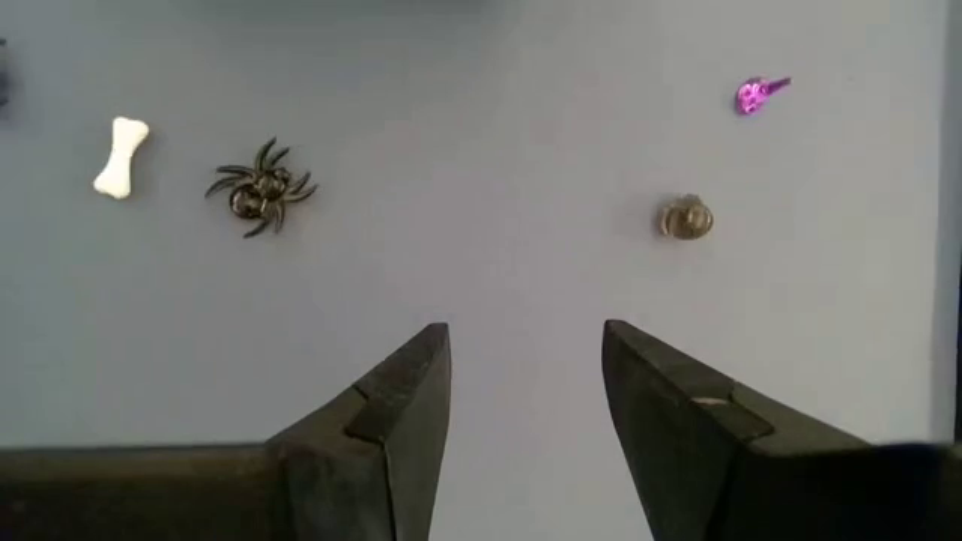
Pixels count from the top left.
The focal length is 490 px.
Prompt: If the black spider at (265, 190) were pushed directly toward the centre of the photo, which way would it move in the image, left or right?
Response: Right

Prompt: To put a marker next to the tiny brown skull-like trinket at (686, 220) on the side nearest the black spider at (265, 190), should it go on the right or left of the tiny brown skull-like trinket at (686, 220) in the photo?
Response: Left

